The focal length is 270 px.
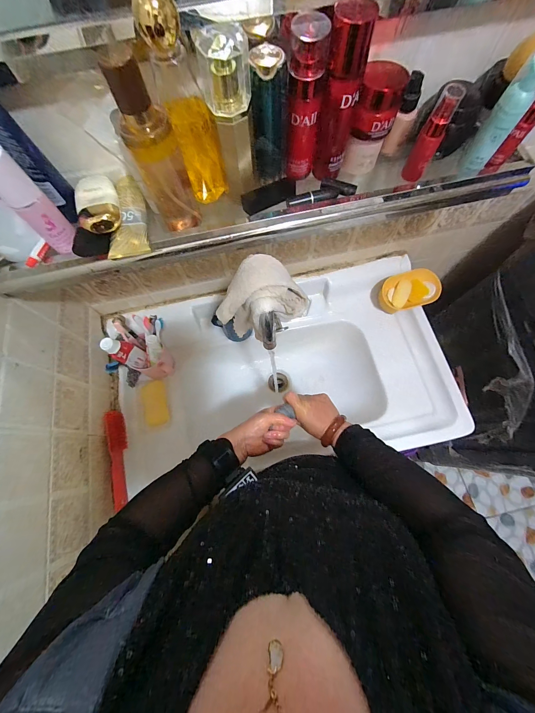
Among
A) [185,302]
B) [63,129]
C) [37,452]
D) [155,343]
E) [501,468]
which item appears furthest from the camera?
[501,468]

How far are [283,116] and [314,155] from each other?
0.246 ft

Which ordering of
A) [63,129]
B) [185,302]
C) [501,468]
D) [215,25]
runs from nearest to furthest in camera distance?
1. [215,25]
2. [63,129]
3. [185,302]
4. [501,468]

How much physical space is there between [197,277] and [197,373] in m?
0.250

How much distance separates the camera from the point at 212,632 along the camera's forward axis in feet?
0.643

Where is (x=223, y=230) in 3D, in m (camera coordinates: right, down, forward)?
(-0.061, -0.175, 0.379)

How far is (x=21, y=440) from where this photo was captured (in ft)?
1.321

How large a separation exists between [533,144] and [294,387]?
2.330 feet

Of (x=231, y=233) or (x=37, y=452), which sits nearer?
(x=231, y=233)

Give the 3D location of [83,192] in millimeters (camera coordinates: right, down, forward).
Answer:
(-235, -210, 349)

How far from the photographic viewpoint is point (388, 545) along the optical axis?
26.4 cm

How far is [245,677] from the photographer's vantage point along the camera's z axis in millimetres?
171

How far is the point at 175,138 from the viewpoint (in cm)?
29.7

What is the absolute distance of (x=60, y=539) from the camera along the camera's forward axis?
0.433m

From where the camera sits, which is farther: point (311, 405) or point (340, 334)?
point (340, 334)

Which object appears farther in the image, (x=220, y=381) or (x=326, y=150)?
(x=220, y=381)

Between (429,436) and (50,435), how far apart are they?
758mm

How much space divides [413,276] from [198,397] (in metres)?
0.643

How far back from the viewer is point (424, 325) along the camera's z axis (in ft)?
2.248

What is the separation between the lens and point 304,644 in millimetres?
186

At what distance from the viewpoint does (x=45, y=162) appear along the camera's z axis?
0.318 metres

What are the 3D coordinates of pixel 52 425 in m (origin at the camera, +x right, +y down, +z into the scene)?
(-0.369, 0.118, 0.468)

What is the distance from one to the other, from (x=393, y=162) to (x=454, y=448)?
92.9cm
